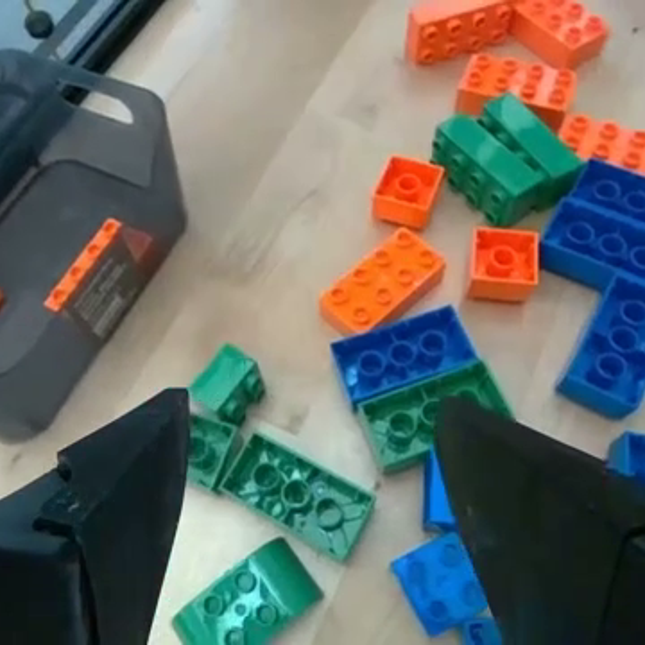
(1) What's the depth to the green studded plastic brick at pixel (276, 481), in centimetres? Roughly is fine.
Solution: In this image, the depth of the green studded plastic brick at pixel (276, 481) is roughly 27 centimetres.
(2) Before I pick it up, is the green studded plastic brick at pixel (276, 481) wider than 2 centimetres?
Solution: yep
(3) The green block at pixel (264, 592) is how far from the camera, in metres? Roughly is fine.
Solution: Looking through the camera, the green block at pixel (264, 592) is about 0.26 metres away.
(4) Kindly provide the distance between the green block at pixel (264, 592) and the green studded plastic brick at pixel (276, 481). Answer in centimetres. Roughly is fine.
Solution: The distance from the green block at pixel (264, 592) to the green studded plastic brick at pixel (276, 481) is 5 centimetres.
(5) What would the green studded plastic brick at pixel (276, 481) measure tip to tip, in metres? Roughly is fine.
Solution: In real life, the green studded plastic brick at pixel (276, 481) is about 0.07 metres long.
